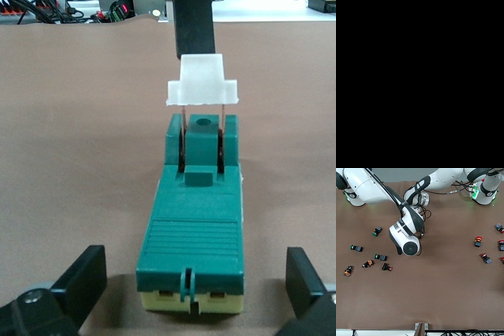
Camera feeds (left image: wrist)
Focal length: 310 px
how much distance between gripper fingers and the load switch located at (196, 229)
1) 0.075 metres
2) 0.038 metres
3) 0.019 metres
2) 0.038 metres

